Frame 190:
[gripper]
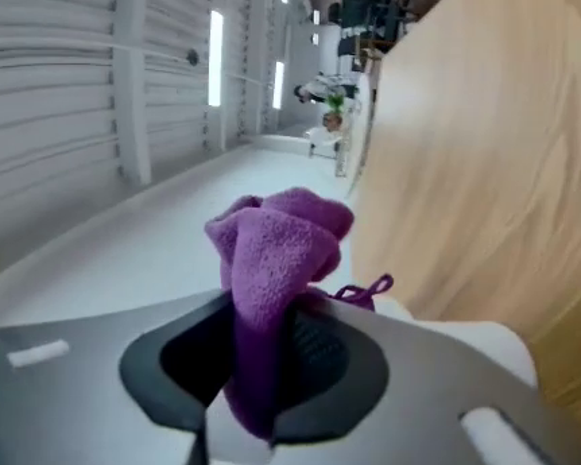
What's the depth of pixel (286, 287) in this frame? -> ~87 mm.
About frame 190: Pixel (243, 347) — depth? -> ~92 mm.
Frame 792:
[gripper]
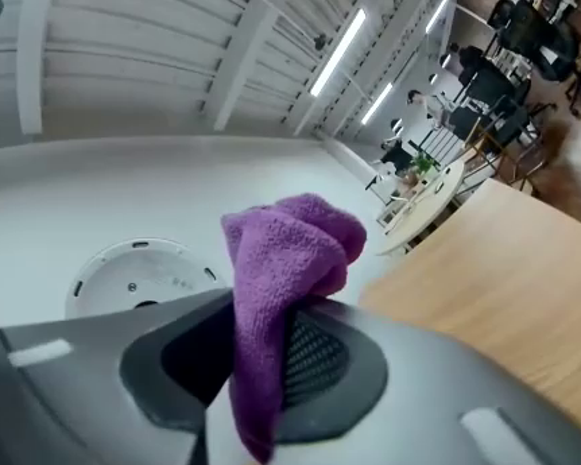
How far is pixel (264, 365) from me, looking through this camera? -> ~102 mm.
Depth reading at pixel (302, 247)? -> ~95 mm.
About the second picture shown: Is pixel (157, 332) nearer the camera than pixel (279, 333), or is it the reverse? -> Pixel (157, 332).
